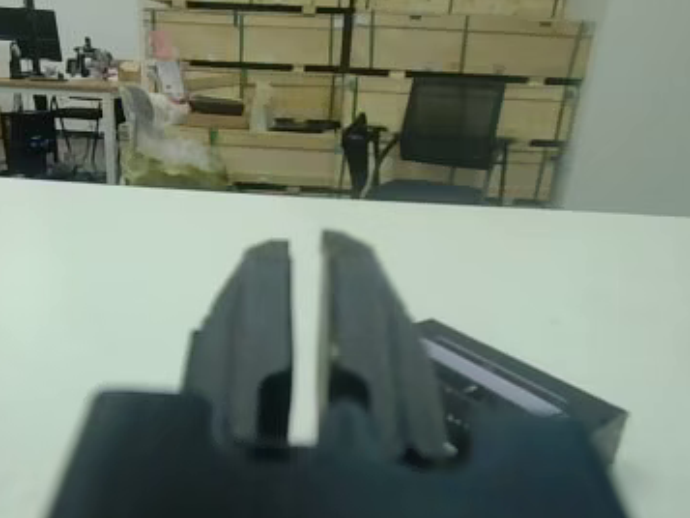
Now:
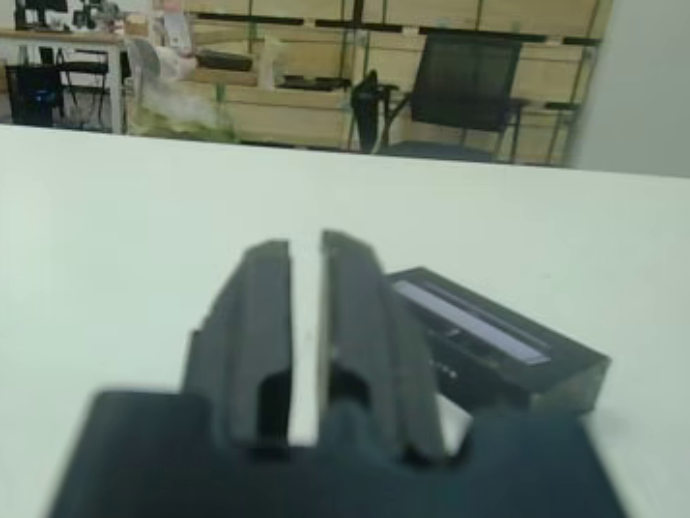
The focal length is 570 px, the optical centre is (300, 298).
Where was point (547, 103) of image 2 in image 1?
[532, 141]
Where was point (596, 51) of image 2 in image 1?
[577, 90]
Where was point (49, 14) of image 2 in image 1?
[43, 63]
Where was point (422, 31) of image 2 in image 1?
[408, 75]
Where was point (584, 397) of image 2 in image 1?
[604, 451]
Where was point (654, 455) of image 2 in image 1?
[676, 508]
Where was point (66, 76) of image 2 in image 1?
[60, 122]
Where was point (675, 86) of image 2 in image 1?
[655, 122]
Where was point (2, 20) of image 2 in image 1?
out of view
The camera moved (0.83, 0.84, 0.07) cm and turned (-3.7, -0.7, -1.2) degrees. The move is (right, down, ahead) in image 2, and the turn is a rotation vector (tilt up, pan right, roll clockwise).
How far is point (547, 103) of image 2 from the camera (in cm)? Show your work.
Same point in image 1: (532, 141)
Lens distortion: small
Without the rotation = (532, 141) rotated by (3.7, 0.7, 1.2) degrees = (549, 105)
Parallax in x = 549 - 547 = 2 px, too small to triangulate
Estimated depth ≈ 265.1 cm
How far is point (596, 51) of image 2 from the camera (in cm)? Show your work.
Same point in image 1: (577, 90)
Lens distortion: small
Without the rotation = (577, 90) rotated by (3.7, 0.7, 1.2) degrees = (598, 52)
Parallax in x = 598 - 596 = 2 px, too small to triangulate
Estimated depth ≈ 254.0 cm
